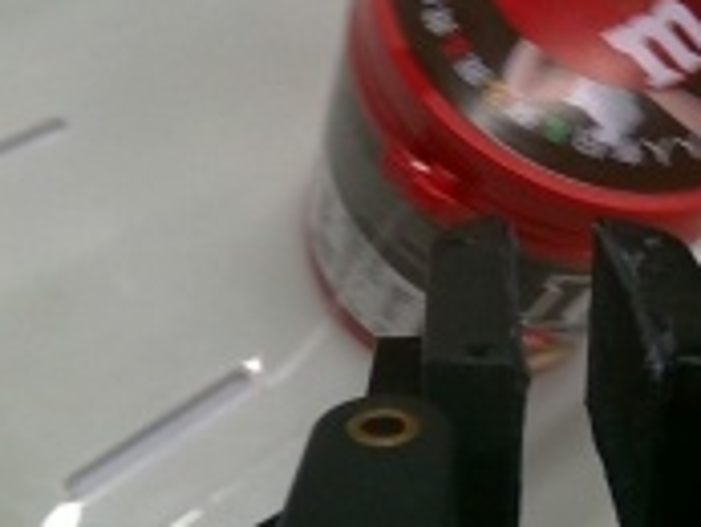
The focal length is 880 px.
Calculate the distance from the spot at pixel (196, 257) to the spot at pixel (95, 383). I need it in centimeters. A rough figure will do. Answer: ~3 centimeters
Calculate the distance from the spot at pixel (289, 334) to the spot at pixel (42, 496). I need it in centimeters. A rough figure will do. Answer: ~5 centimeters
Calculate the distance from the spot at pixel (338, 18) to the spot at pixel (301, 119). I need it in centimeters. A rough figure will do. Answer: ~3 centimeters
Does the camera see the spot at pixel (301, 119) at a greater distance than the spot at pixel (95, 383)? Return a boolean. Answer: true
